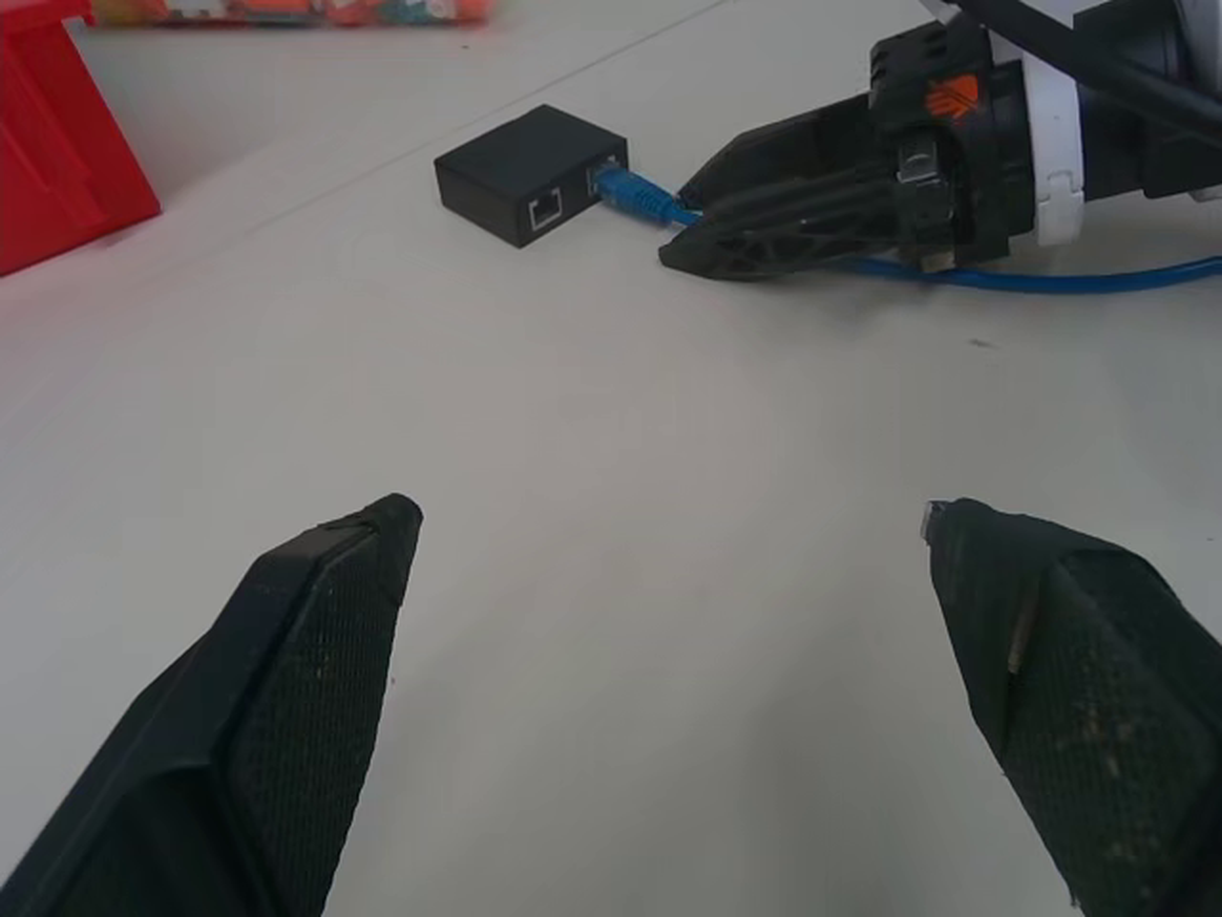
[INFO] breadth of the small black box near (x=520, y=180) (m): 0.063
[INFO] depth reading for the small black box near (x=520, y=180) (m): 0.261
